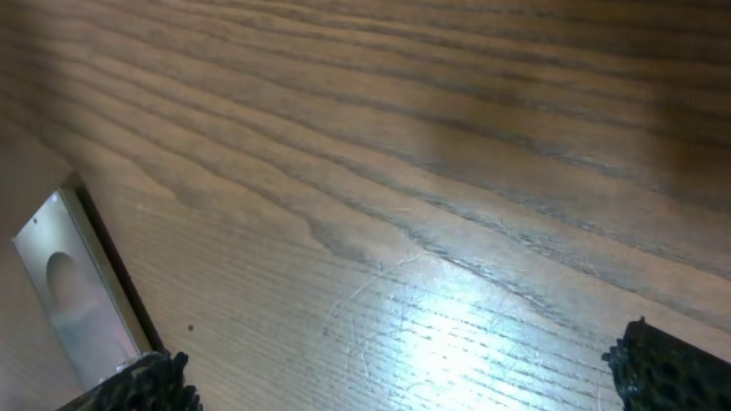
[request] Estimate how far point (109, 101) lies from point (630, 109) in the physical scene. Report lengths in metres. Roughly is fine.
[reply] Approx. 0.24 metres
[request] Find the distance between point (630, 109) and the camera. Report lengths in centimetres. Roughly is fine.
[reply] Approx. 13 centimetres
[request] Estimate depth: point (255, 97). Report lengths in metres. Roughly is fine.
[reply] Approx. 0.19 metres
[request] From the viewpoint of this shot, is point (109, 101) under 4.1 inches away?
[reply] No
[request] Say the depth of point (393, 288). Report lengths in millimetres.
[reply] Approx. 173 millimetres
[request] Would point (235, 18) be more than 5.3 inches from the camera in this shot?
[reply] Yes
